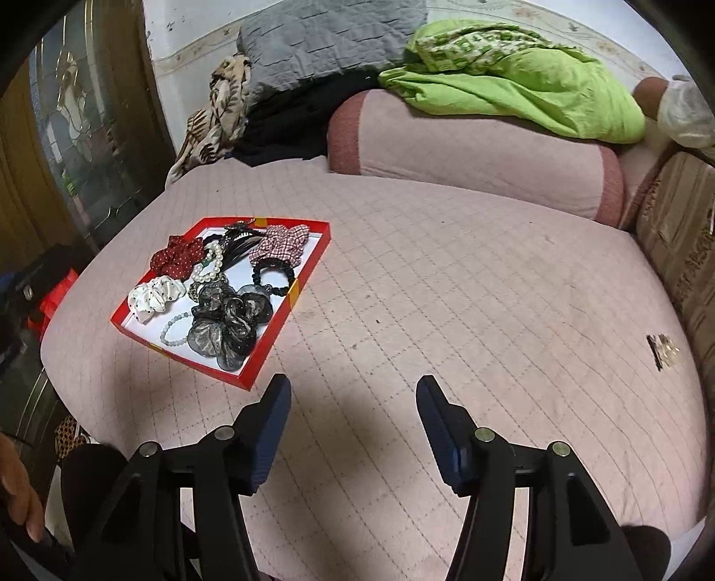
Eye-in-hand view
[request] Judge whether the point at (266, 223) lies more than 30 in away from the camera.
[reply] No.
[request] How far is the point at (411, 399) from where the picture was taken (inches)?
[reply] Approximately 9.5 in.
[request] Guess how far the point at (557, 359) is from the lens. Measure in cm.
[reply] Approximately 25.2 cm.
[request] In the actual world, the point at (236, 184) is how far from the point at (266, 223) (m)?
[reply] Approximately 0.281 m.
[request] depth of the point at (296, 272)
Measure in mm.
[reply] Approximately 358 mm.
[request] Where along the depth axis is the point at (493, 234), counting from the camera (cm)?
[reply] Approximately 40.7 cm.
